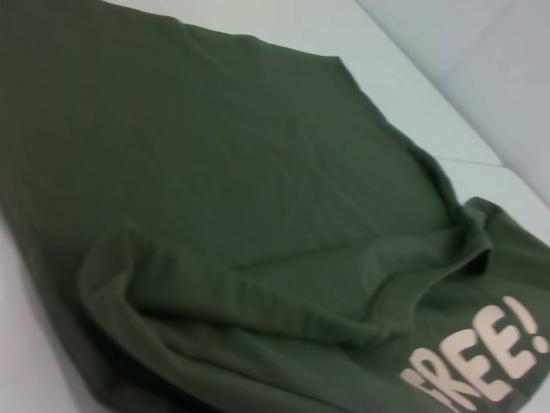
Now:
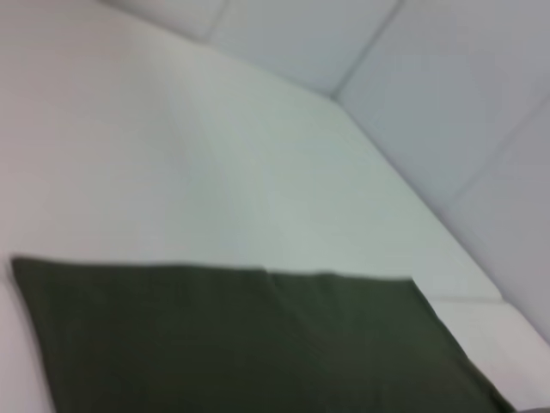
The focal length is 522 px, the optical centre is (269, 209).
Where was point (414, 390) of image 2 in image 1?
[410, 235]
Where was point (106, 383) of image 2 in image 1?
[50, 196]
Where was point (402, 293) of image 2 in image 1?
[397, 149]
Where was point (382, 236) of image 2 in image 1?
[375, 96]
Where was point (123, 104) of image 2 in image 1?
out of view
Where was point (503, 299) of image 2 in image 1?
[503, 166]
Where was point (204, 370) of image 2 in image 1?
[172, 196]
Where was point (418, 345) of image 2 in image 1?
[413, 196]
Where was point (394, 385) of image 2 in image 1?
[387, 228]
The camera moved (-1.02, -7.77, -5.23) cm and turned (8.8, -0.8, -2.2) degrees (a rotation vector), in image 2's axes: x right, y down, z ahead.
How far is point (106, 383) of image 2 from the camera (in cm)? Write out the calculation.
In image 1: (50, 196)
Lens distortion: small
Corrected for the turn = (50, 196) rotated by (-8.8, 0.8, 2.2) degrees = (56, 268)
Disparity in y = 268 − 383 = -115 px
Pixels from centre = 268 − 209 = 59 px
Depth = (focal length × move down − pixels from centre × move ahead) ÷ disparity = (522 × (-7.77) − 59 × (-5.23)) ÷ (-115) = (-4055.94 − (-308.57)) ÷ (-115) = -3747.37 ÷ (-115) = 32.6 cm
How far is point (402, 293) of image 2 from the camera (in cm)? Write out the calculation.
In image 1: (397, 149)
Lens distortion: small
Corrected for the turn = (397, 149) rotated by (-8.8, 0.8, 2.2) degrees = (405, 234)
Disparity in y = 234 − 293 = -59 px
Pixels from centre = 234 − 209 = 25 px
Depth = (focal length × move down − pixels from centre × move ahead) ÷ disparity = (522 × (-7.77) − 25 × (-5.23)) ÷ (-59) = (-4055.94 − (-130.75)) ÷ (-59) = -3925.19 ÷ (-59) = 66.5 cm
